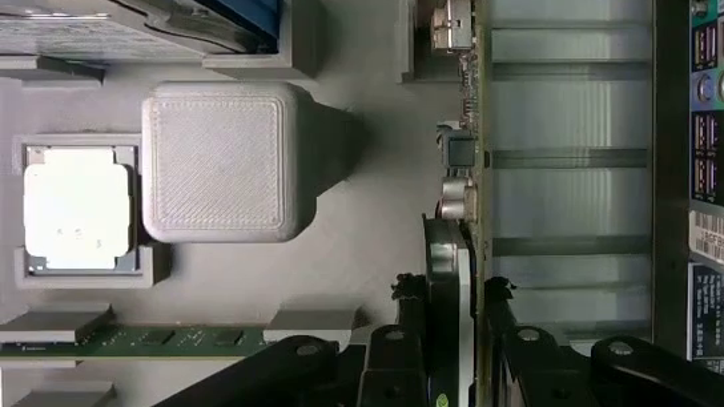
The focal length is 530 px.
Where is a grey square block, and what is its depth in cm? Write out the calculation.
Position in the image: (220, 161)
Edges: (252, 81), (252, 242)
Size in the image = 242 - 81 = 161 px
Actual size ~ 2.8 cm
Distance from the camera = focal length * actual size / size in the image = 530 * 2.8 / 161 = 9.2 cm
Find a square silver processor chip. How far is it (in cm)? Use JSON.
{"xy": [76, 209], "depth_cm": 21.4}
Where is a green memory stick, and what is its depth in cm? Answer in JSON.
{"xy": [133, 338], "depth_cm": 21.8}
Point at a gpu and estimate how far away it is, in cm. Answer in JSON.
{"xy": [462, 146], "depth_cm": 14.9}
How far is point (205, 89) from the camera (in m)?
0.090
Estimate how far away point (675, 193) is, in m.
0.222
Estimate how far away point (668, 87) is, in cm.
22.0
